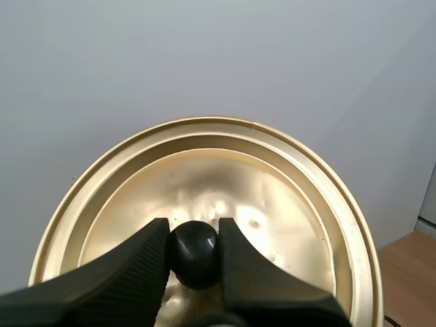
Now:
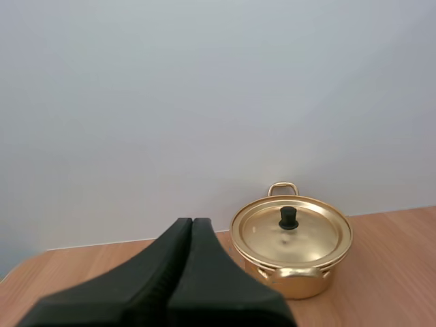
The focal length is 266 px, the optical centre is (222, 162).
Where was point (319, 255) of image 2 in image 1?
out of view
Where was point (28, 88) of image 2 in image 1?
out of view
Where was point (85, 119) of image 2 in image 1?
out of view
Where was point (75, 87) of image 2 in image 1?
out of view
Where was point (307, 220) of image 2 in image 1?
out of view
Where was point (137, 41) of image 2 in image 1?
out of view
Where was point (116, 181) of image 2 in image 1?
out of view
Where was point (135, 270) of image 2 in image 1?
on the gripper
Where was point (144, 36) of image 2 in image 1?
out of view
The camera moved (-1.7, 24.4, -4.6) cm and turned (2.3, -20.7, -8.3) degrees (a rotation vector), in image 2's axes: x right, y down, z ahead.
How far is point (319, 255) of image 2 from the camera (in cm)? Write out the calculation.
In image 1: out of view, so can't triangulate
Depth ≈ 32.2 cm
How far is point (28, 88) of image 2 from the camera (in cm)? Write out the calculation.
In image 1: out of view, so can't triangulate
Depth ≈ 38.5 cm
